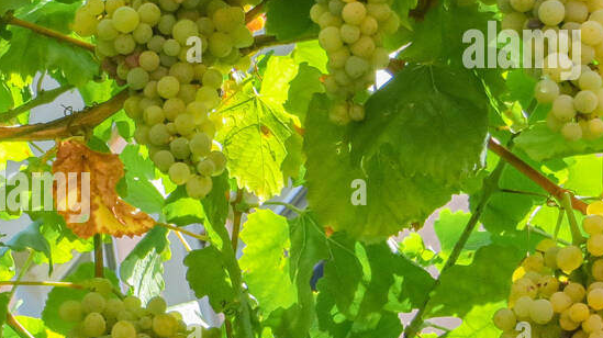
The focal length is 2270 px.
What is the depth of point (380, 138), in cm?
116.1
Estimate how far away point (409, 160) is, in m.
1.153
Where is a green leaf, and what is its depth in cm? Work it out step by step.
Position in the image: (397, 151)
Endpoints: (314, 211), (483, 89)
Span in pixels = √((483 - 314)² + (211 - 89)²) = 208 px
Actual span ≈ 10.7 cm
Distance = focal length · actual span / span in pixels = 2270 · 10.7 / 208 = 116.8 cm
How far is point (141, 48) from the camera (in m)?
1.172
